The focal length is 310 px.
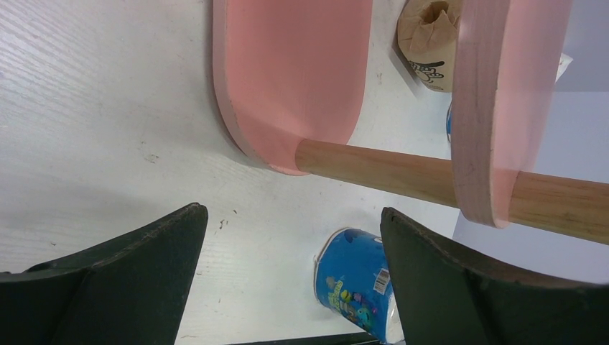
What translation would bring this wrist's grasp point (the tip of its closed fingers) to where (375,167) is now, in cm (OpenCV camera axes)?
(5.7, -2.4, 7.1)

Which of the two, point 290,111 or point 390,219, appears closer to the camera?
point 390,219

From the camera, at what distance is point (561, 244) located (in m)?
0.726

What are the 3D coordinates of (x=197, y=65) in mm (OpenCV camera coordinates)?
(-77, -81, 224)

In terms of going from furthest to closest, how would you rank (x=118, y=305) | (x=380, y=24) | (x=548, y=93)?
(x=380, y=24) > (x=548, y=93) > (x=118, y=305)

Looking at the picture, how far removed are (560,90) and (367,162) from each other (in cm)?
87.1

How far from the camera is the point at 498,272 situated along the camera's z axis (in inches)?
2.86

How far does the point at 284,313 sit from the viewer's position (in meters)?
0.353

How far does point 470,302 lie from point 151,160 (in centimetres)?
20.6

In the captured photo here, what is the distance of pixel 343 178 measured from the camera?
0.804ft

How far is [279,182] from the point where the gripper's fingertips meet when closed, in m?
0.162

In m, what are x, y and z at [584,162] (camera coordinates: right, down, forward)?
(0.685, -0.033, 0.747)

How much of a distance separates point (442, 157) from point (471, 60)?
60.3 cm

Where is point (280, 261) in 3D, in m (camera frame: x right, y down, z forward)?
(-0.024, 0.090, 0.331)

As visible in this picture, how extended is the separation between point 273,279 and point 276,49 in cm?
22.5

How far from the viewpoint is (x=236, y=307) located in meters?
0.296

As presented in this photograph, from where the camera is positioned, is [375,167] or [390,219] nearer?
[390,219]

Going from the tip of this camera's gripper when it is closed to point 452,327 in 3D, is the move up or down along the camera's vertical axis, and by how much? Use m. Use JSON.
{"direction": "down", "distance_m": 0.021}

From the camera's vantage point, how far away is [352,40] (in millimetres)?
312

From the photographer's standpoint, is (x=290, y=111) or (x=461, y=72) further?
(x=290, y=111)

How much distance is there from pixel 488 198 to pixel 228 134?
0.630ft

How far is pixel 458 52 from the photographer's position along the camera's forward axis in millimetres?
110

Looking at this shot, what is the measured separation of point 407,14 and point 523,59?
0.336 m

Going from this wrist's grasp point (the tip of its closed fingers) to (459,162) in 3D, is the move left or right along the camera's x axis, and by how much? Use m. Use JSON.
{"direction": "right", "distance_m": 0.070}

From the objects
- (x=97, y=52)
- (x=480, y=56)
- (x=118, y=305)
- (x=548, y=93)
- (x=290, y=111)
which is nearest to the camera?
(x=118, y=305)

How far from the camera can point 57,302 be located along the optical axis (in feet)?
0.198

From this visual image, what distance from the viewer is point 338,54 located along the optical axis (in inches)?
11.83
